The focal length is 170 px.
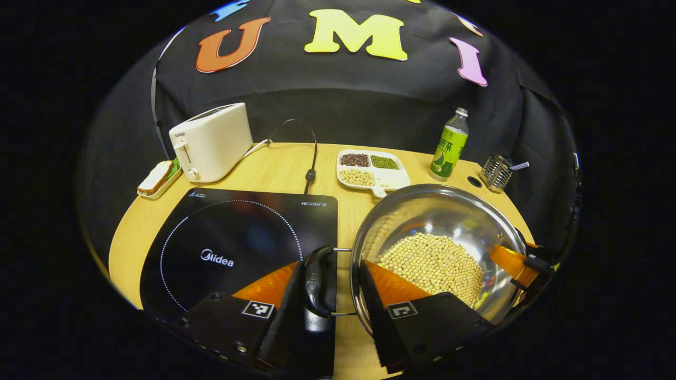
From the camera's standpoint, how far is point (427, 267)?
0.563ft

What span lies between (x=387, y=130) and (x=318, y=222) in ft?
1.575

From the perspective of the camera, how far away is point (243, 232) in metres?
0.173

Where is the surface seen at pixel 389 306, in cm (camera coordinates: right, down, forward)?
(2.8, 6.9, 6.7)

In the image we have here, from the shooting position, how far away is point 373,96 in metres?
0.455

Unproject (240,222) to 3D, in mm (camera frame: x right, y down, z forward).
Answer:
(-121, 42, 184)

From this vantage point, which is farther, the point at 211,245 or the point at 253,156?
the point at 253,156

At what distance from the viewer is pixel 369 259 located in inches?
6.71

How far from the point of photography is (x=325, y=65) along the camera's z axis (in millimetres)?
386

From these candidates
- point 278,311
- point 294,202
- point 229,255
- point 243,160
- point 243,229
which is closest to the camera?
point 278,311

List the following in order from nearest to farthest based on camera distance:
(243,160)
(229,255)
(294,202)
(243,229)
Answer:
(229,255), (243,229), (294,202), (243,160)

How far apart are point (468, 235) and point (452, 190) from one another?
0.089m

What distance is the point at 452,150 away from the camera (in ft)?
0.966

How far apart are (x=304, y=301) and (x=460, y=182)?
447 mm

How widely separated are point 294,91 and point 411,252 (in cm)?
57.1

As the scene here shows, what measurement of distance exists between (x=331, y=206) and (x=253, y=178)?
210 mm

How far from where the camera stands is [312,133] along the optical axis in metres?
0.534

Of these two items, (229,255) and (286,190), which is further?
(286,190)

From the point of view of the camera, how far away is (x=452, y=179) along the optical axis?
36.7 cm

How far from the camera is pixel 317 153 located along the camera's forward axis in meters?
0.426

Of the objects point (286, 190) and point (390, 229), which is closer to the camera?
point (390, 229)

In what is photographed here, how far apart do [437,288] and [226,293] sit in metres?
0.234

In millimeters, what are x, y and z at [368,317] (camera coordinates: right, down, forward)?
(22, 99, 85)
